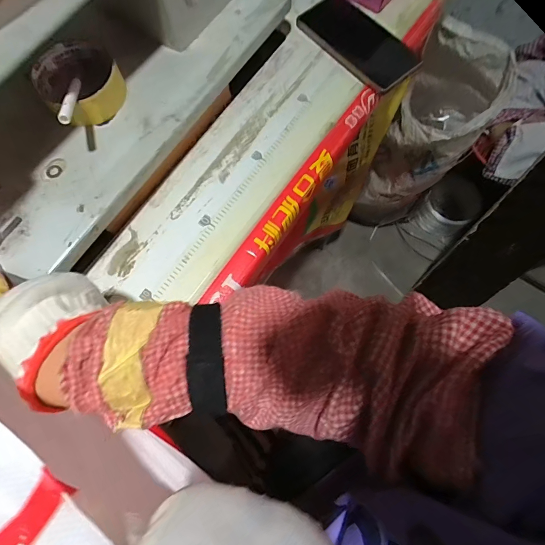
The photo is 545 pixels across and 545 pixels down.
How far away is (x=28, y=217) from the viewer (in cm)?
32.5

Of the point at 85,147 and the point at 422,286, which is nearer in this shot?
the point at 85,147

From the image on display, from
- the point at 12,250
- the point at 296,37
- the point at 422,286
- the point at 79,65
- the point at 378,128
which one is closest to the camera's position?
the point at 12,250

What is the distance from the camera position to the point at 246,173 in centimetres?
40.3

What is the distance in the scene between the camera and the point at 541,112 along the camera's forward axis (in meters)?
0.769

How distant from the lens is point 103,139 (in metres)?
0.349

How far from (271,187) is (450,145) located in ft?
1.489

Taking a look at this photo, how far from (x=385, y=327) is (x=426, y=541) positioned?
0.328 ft

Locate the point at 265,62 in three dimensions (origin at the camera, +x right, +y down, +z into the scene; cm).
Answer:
(-0.9, -27.2, 45.2)

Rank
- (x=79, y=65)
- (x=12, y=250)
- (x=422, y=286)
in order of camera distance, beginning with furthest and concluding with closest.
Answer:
(x=422, y=286), (x=79, y=65), (x=12, y=250)

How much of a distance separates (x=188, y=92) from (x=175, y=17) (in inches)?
2.82

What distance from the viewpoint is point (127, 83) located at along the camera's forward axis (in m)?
0.369

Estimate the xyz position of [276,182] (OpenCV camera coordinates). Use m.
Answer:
(0.005, -0.102, 0.397)

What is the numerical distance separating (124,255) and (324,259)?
2.839ft

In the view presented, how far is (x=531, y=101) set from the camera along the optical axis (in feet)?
2.607

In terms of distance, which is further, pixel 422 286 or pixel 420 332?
pixel 422 286

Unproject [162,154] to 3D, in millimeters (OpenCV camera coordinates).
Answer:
(-113, -121, 356)

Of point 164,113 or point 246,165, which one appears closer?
point 164,113

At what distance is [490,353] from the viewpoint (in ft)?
0.548

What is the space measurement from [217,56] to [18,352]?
34.0cm

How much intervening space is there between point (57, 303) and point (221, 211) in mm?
197

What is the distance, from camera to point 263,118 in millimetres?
426

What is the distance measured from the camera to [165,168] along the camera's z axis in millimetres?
403
